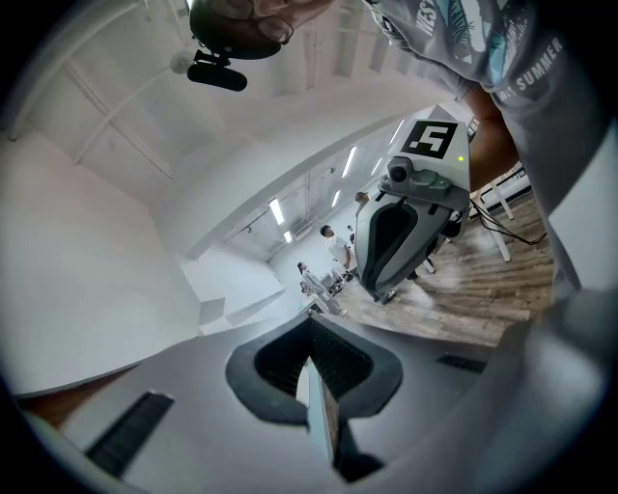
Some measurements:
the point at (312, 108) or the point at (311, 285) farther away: The point at (311, 285)
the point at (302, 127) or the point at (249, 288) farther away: The point at (249, 288)
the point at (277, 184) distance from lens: 1.44m
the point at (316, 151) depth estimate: 1.44m
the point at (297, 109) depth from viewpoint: 1.59m
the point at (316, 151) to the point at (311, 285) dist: 2.60m
